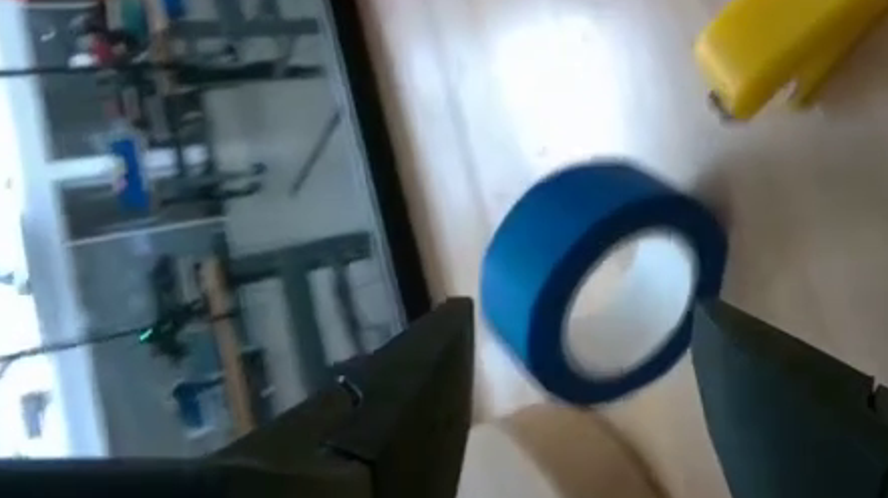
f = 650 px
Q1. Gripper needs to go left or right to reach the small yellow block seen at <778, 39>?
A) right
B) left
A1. A

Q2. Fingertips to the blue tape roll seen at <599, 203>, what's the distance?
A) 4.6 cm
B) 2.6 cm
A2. A

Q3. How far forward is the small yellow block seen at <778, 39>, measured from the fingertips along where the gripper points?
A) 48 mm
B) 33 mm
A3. B

